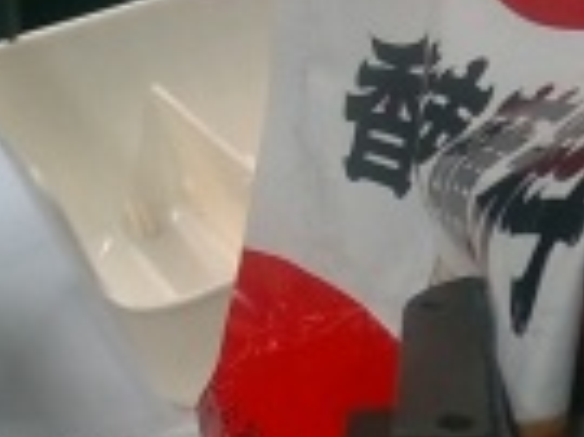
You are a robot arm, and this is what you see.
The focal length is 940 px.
In this picture, how far from the camera is point (x=110, y=166), in millimetres? Answer in a sentence.
That's 383 millimetres.
Point (x=400, y=257) is how far from the camera, in millimetres? Answer in a sentence.
I'd say 151 millimetres.
What is the distance between the camera and point (x=417, y=231), in millimetres? Tell me briefly.
About 144 millimetres from the camera.
Say the depth of point (x=218, y=170). Report lengths in millimetres. Tell me briefly.
About 356 millimetres.
point (x=84, y=369) further from lens than point (x=490, y=369)
Answer yes or no.
Yes
What's the depth to point (x=564, y=183), in millimetres? Answer in a sentence.
Point (x=564, y=183) sits about 87 millimetres away.
How far is point (x=417, y=231) to point (x=564, y=183), in millimetres? Tell me briefly.
Looks like 58 millimetres.
